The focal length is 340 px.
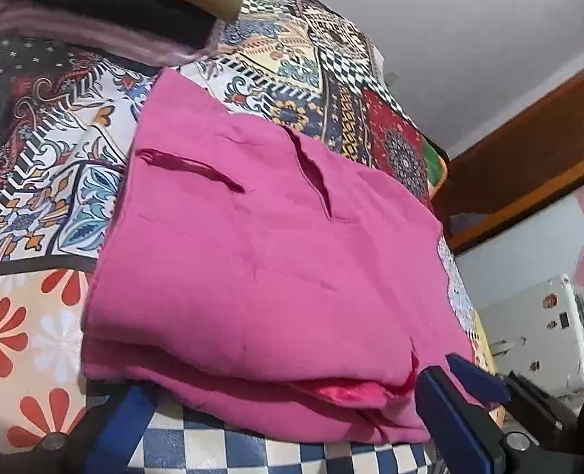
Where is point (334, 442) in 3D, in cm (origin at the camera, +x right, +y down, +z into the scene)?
(1.8, 8.5, 12.4)

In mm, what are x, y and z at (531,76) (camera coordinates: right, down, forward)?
(1592, -1138, 1691)

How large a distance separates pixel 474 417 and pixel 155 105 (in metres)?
0.185

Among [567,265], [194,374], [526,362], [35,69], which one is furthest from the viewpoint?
[567,265]

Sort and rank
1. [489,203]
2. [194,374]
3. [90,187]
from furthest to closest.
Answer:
[489,203] > [90,187] > [194,374]

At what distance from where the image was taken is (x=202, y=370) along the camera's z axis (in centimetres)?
9.9

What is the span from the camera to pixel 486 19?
54.37 inches

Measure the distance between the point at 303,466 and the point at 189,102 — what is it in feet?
0.618

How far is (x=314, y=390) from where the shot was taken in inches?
4.34

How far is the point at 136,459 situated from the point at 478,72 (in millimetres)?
2339

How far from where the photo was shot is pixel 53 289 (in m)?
0.109

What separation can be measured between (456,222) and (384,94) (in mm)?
1579

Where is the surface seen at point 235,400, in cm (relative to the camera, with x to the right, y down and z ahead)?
(-1.9, 5.4, 10.4)

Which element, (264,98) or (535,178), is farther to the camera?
(535,178)

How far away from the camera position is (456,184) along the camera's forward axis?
7.273 feet

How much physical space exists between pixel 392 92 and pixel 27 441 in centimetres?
220.9

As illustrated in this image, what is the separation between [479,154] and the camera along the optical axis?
83.18 inches

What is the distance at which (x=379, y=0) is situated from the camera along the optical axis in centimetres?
136.5

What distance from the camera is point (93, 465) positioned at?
0.056 metres

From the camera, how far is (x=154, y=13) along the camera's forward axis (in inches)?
10.14

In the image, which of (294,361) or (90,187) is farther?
(90,187)

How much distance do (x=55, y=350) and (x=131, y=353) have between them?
0.036m

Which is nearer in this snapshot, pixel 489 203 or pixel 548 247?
pixel 548 247
